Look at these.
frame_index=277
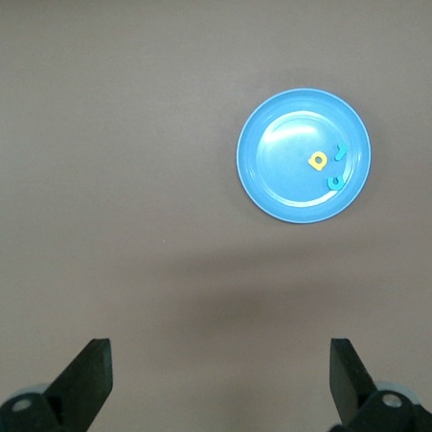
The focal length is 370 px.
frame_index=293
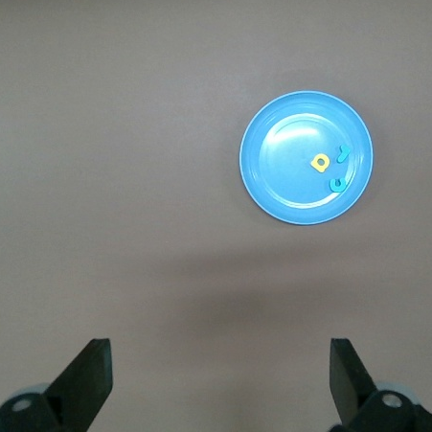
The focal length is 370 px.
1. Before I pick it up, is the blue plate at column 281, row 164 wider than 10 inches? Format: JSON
{"estimate": false}
